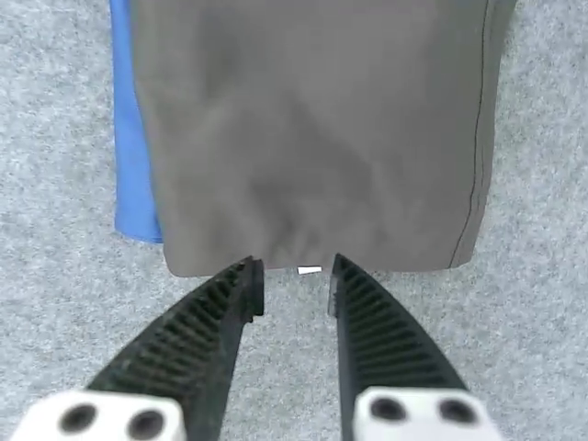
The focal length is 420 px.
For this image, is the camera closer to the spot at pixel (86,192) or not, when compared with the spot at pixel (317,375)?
yes
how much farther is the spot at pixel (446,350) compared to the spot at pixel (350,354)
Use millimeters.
approximately 183 mm
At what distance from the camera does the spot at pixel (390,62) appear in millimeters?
approximately 212 mm
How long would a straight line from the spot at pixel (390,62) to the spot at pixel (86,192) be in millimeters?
approximately 172 mm
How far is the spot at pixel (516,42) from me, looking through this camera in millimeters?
approximately 231 mm
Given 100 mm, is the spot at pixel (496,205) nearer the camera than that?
no
